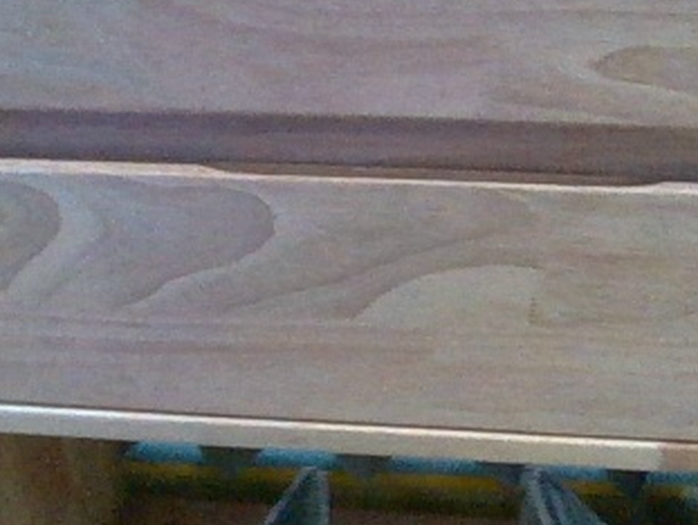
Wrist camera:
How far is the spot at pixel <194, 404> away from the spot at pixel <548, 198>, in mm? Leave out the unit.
202
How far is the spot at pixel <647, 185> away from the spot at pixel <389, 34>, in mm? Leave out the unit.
123
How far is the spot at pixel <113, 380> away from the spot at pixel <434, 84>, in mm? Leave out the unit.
219
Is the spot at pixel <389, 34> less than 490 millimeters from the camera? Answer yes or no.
yes
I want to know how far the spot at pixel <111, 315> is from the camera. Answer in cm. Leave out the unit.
42.3
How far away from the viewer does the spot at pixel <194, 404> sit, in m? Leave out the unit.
0.446
